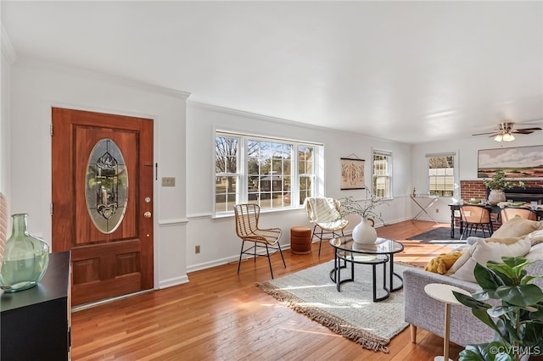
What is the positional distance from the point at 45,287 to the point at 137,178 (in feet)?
6.23

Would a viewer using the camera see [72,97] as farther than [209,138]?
No

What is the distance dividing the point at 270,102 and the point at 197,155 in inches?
49.6

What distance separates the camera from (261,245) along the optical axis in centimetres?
435

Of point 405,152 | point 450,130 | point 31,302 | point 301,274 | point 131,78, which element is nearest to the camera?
point 31,302

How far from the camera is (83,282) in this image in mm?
2652

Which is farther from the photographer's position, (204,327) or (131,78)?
(131,78)

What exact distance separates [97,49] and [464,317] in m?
3.38

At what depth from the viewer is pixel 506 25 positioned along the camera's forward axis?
1771 millimetres

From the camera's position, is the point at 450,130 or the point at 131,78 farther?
the point at 450,130

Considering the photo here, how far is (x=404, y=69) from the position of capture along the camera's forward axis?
97.8 inches

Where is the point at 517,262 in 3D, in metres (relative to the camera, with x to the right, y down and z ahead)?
(0.87, 0.29, 0.93)

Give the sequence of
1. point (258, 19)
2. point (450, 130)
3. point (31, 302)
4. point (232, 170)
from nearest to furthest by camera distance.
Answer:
1. point (31, 302)
2. point (258, 19)
3. point (232, 170)
4. point (450, 130)

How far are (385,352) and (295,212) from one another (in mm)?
3108

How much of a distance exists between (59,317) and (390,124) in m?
5.31

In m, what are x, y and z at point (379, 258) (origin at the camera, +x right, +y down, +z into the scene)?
(1.40, 1.01, 3.41)

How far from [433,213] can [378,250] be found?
19.4 ft

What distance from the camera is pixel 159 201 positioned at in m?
3.09

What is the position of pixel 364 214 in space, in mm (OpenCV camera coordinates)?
(1124, 416, 3182)

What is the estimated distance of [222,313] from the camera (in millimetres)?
2529

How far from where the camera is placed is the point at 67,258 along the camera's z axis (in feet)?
5.45

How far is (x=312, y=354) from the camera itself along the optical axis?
76.1 inches

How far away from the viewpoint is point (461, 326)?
1.81 m
